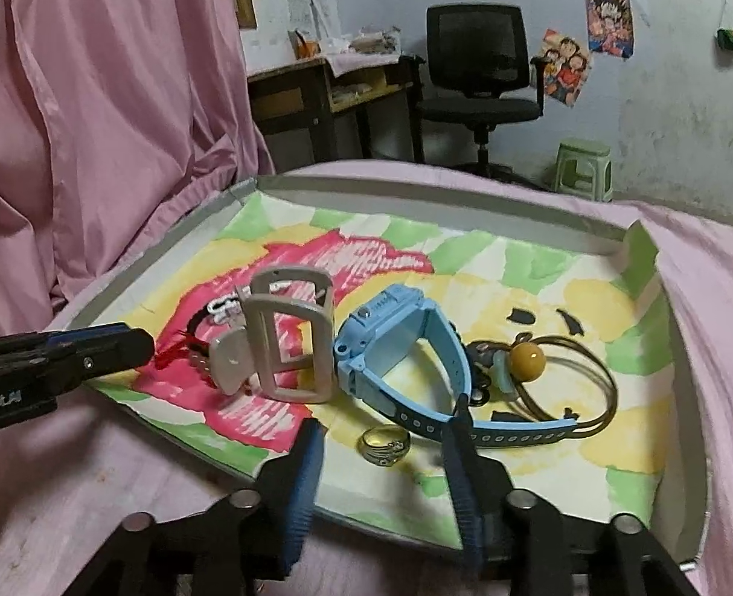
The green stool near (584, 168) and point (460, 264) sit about 1619 mm from each other.
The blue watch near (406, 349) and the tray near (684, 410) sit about 141 mm from each other.
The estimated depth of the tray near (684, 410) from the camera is 117 mm.
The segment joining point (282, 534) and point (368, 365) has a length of 93 mm.
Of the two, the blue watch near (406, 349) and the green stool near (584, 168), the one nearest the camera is the blue watch.
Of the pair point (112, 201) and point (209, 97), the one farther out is point (209, 97).
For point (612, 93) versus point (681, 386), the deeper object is point (612, 93).
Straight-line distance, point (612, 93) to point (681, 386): 1996 mm.
